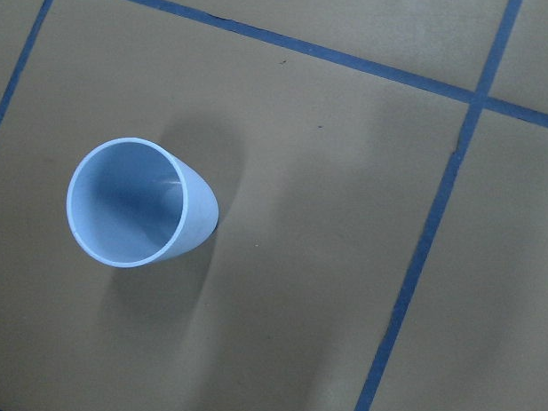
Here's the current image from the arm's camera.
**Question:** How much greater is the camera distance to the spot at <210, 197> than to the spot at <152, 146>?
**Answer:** 0.068 m, approximately.

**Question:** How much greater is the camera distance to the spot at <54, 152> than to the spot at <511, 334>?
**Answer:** 0.073 m, approximately.

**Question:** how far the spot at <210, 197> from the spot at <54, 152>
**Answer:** About 0.169 m, straight-line.

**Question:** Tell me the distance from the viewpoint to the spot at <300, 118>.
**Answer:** 0.342 m or so.

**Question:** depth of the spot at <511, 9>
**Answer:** About 0.322 m.

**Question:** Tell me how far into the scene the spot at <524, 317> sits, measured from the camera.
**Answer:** About 0.302 m.

